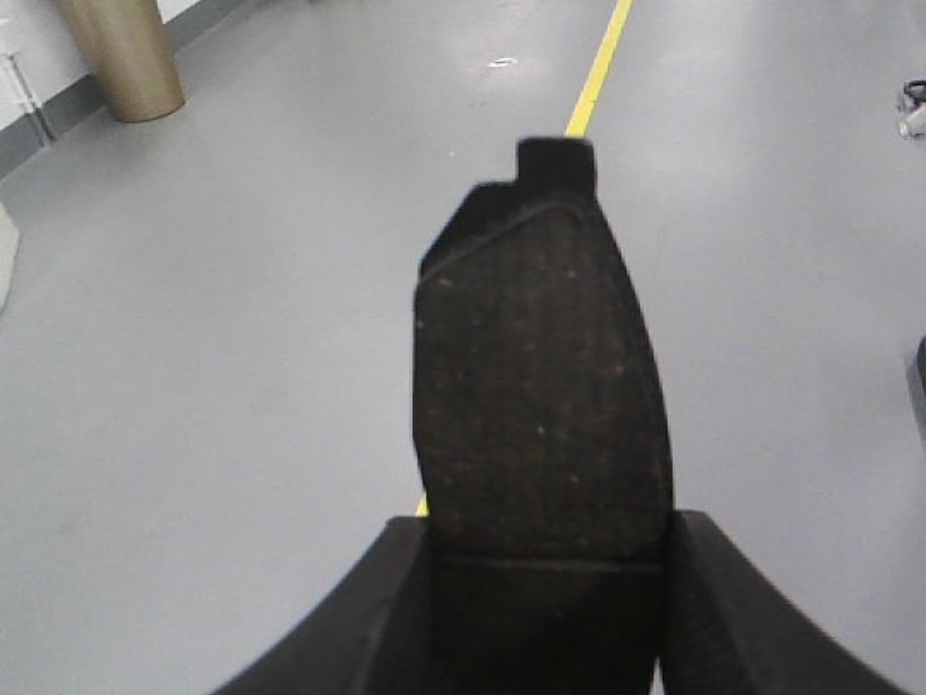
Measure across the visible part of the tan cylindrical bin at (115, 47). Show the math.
Actual size ≈ 25.8 cm
Edges: (85, 57), (165, 31)
Apparent size = √((165 − 85)² + (57 − 31)²) = 84 px
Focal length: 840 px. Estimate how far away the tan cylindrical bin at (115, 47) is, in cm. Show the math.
Distance from the camera = focal length × actual size / apparent size = 840 × 25.8 / 84 = 258.0 cm
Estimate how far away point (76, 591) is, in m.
1.387
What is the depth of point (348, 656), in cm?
9.0
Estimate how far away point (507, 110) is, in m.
2.685
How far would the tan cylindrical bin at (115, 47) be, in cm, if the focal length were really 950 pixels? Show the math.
Distance from the camera = focal length × actual size / apparent size = 950 × 25.8 / 84 = 291.8 cm
